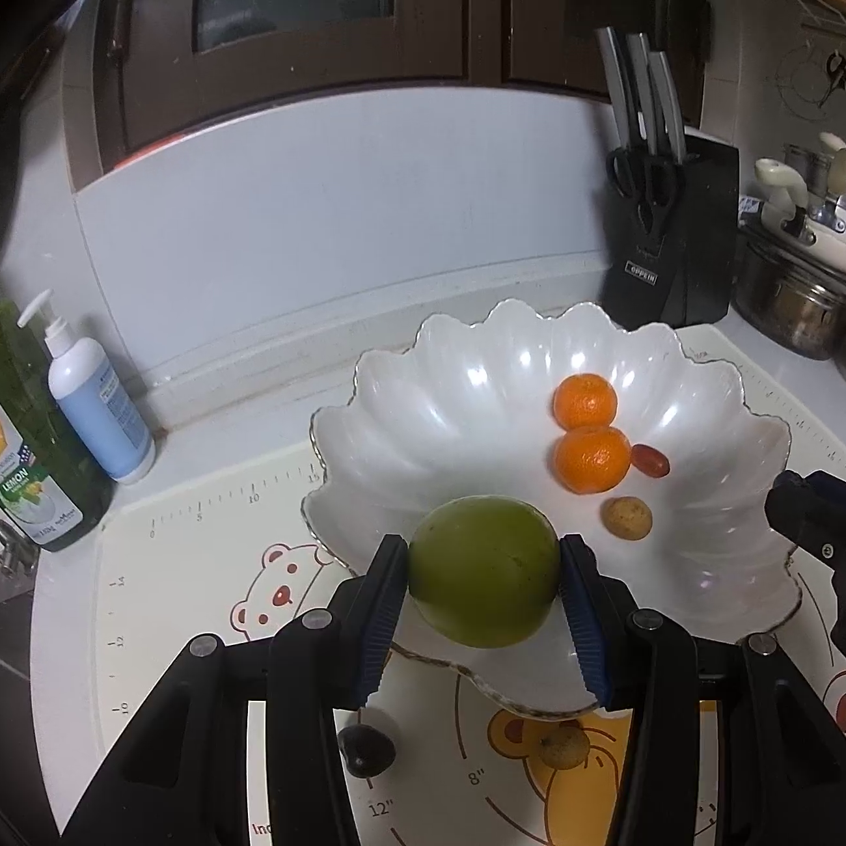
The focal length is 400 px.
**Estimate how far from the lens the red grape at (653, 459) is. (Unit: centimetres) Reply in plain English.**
From the viewpoint of this photo, the red grape at (653, 459) is 25.3 centimetres away.

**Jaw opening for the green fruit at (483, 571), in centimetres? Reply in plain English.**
The width of the green fruit at (483, 571) is 4.2 centimetres.

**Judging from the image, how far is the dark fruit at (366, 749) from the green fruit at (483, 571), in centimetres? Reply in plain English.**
The distance separating the dark fruit at (366, 749) and the green fruit at (483, 571) is roughly 12.0 centimetres.

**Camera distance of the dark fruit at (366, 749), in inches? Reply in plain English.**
Seen from the camera, the dark fruit at (366, 749) lies at a depth of 5.2 inches.

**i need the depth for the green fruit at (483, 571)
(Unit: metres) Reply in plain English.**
In camera coordinates, the green fruit at (483, 571) has a depth of 0.098 metres.

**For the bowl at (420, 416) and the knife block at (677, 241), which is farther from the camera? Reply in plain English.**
Of the pair the bowl at (420, 416) and the knife block at (677, 241), the one farther out is the knife block.

